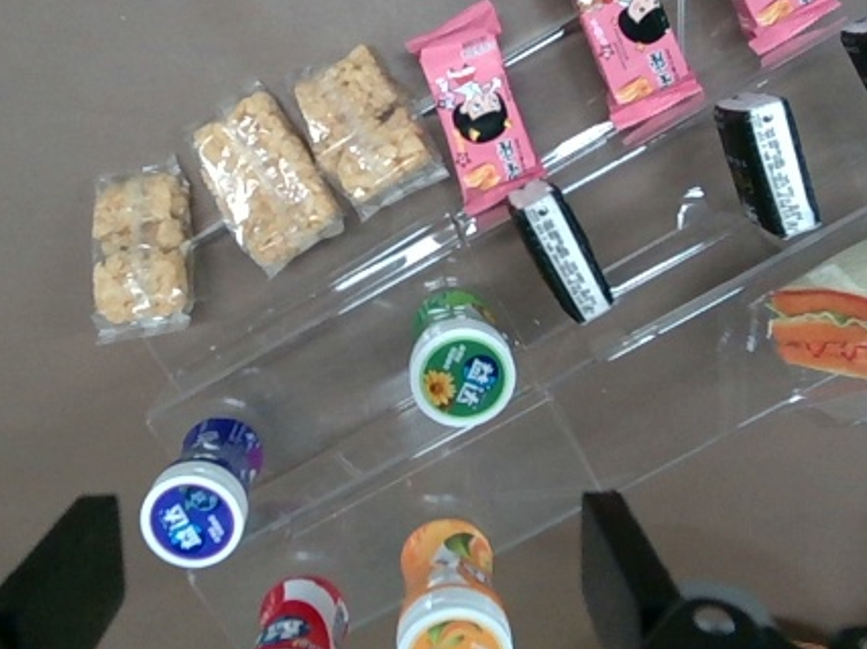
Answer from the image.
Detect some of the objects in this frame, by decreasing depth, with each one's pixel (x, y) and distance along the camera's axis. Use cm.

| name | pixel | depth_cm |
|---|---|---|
| wrapped beige snack bar | [141, 220] | 52.6 |
| wrapped beige snack bar | [265, 184] | 52.0 |
| wrapped beige snack bar | [367, 139] | 50.8 |
| pink snack packet | [463, 66] | 47.9 |

